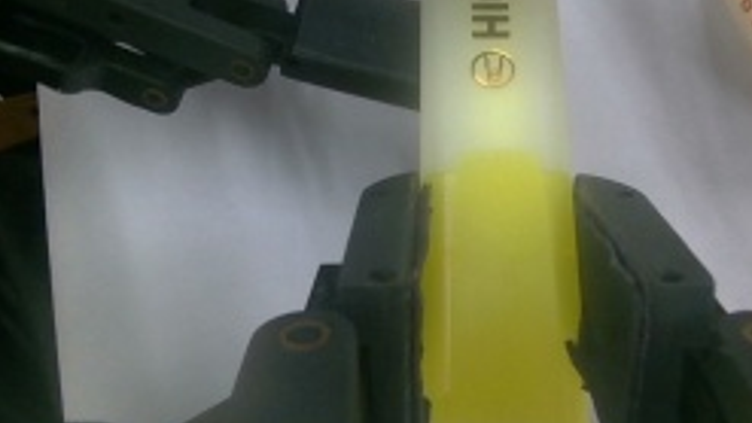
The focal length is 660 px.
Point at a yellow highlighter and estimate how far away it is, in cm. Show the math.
Location: (500, 190)
Edge pixels: (421, 158), (567, 158)
Size in pixels = 567 - 421 = 146 px
Physical size ≈ 1.9 cm
Distance = focal length · physical size / size in pixels = 660 · 1.9 / 146 = 8.6 cm
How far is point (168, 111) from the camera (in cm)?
14.1
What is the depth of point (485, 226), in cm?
8.3
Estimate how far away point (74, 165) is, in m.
0.183
